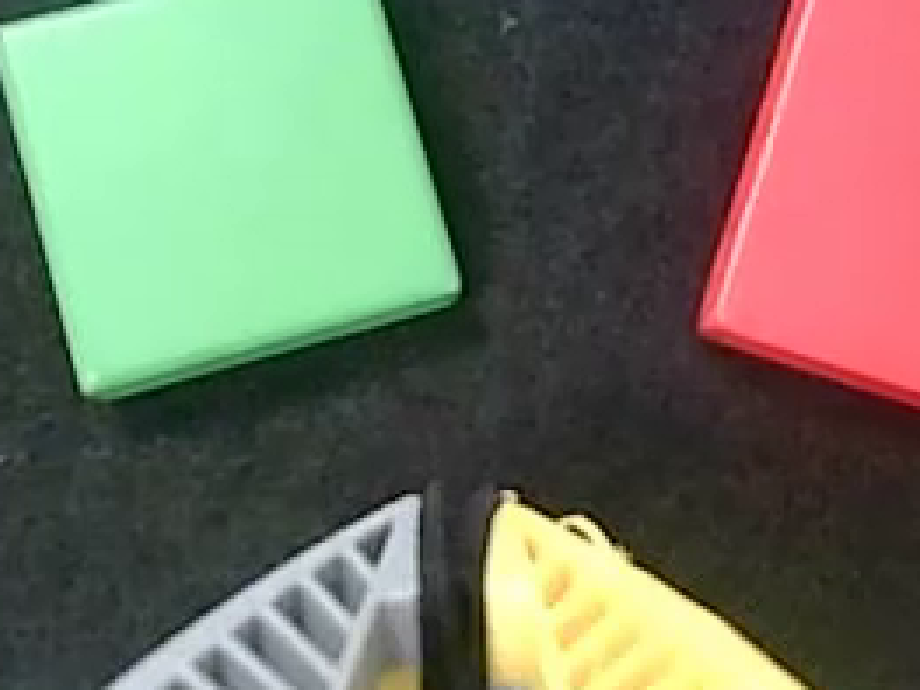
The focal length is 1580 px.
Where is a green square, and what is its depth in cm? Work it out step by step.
Pixel: (225, 166)
Opposite edges: (35, 218), (411, 121)
Apparent size = √((411 - 35)² + (218 - 121)²) = 388 px
Real size ≈ 3.8 cm
Distance = focal length · real size / apparent size = 1580 · 3.8 / 388 = 15.5 cm
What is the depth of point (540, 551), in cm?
13.1
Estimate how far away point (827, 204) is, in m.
0.162
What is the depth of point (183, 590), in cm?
16.1
